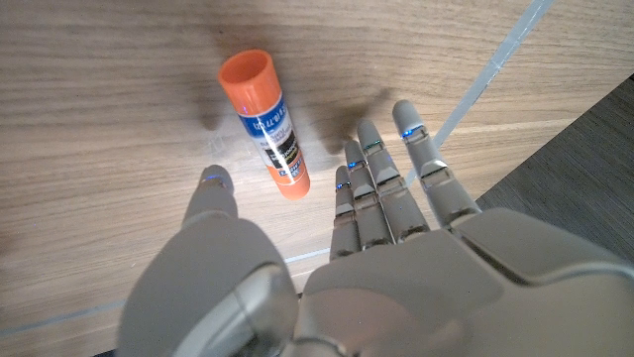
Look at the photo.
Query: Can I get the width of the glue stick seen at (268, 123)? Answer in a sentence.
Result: I'd estimate 2.6 cm.
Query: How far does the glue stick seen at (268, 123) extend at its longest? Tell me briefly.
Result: Looks like 9.5 cm.
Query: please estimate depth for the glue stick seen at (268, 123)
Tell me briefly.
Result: 11.9 cm, roughly.
